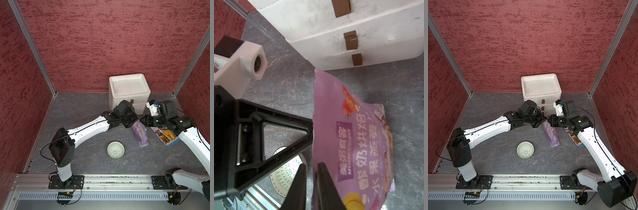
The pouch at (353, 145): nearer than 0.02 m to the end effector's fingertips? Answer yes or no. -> No.
